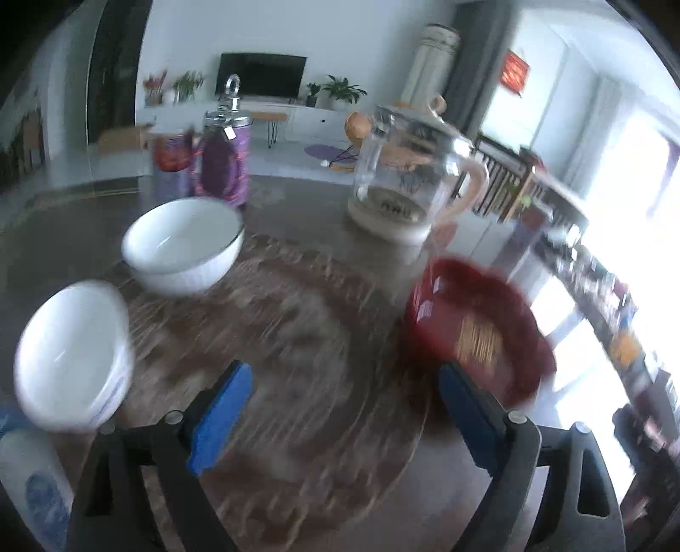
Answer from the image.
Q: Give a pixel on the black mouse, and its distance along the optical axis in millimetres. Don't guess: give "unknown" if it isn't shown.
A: unknown
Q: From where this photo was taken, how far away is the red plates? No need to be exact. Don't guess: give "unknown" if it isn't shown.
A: 246 mm
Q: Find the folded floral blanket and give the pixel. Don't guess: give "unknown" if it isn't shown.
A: unknown
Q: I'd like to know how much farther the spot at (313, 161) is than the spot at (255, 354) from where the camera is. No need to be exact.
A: 1781 mm
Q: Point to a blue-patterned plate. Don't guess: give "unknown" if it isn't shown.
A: unknown
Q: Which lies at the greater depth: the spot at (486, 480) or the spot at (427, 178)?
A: the spot at (427, 178)
